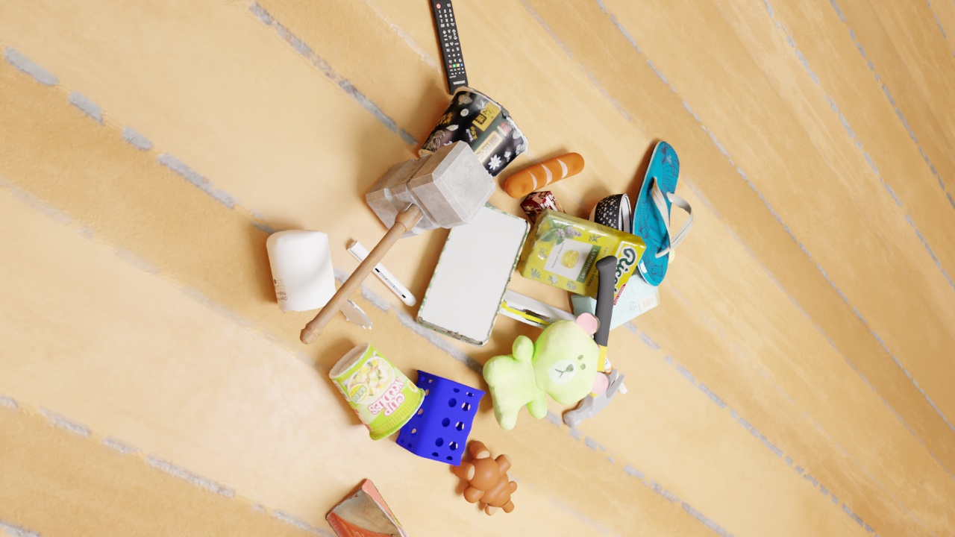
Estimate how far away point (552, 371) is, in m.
1.032
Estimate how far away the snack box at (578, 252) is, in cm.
111.1
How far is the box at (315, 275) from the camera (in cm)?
90.4
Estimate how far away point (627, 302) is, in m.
1.203
